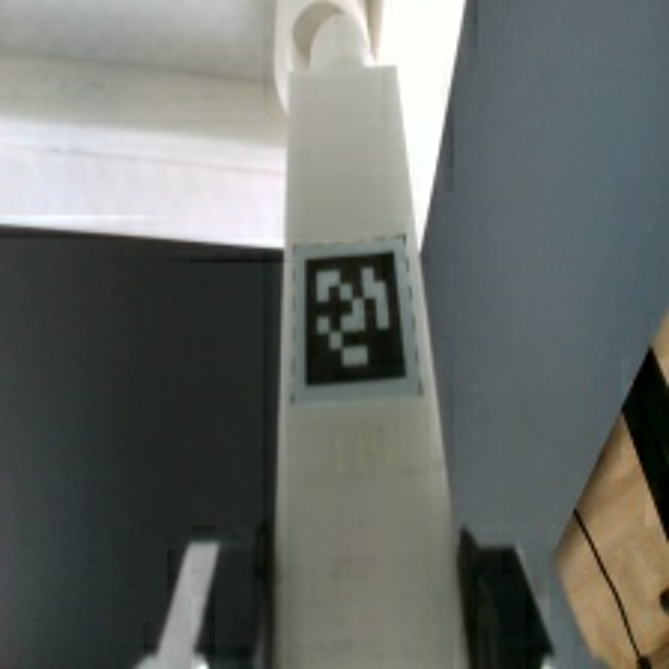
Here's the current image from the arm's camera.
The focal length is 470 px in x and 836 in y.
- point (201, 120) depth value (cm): 17.6
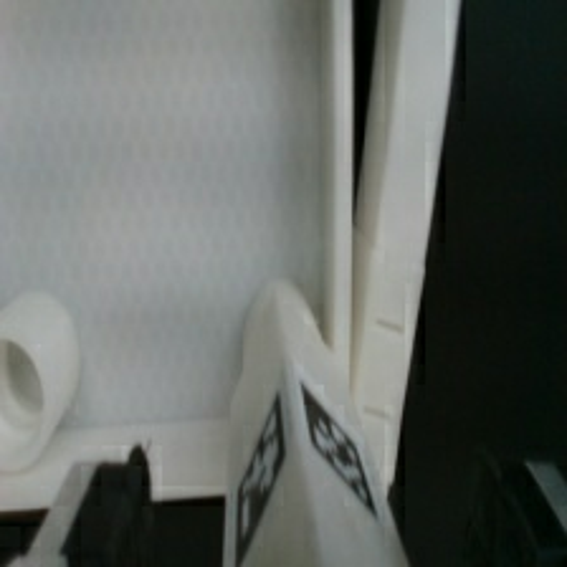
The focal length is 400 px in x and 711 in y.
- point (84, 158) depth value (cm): 16.5
